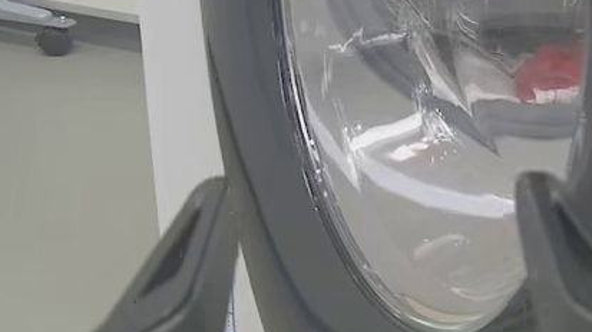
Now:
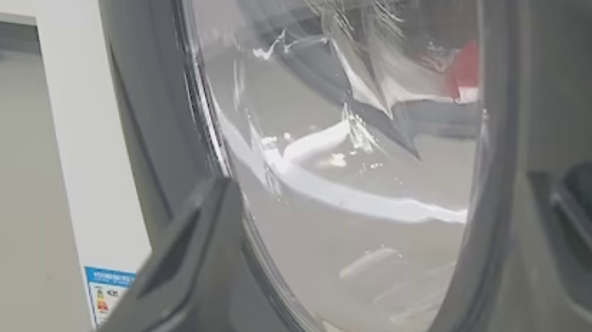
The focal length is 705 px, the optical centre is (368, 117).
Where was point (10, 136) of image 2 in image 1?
[88, 122]
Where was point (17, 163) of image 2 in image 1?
[94, 148]
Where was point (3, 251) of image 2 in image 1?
[81, 228]
